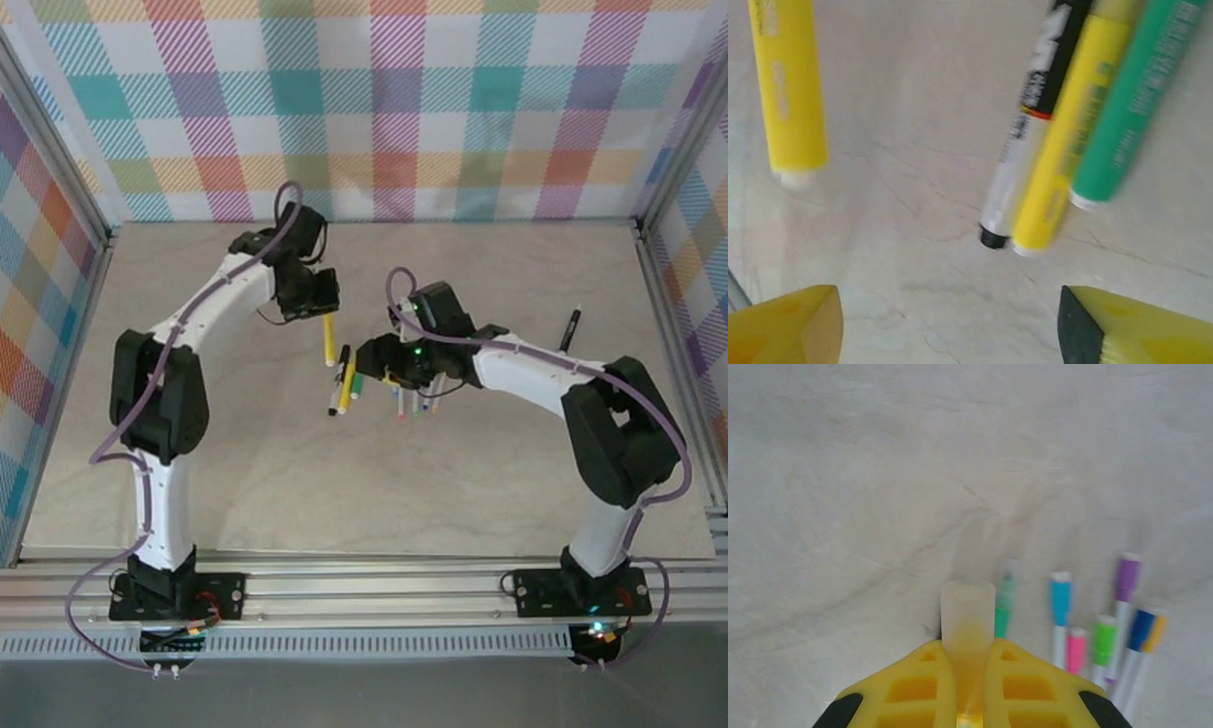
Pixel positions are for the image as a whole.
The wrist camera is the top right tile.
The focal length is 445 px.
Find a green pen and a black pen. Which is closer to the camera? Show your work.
Green pen: at (1151, 61), depth ≈ 14.0 cm
Black pen: at (1056, 61), depth ≈ 16.2 cm
Comparison: 14.0 < 16.2
Answer: green pen
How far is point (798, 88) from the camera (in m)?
0.111
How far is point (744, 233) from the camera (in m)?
0.481
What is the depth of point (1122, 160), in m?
0.151
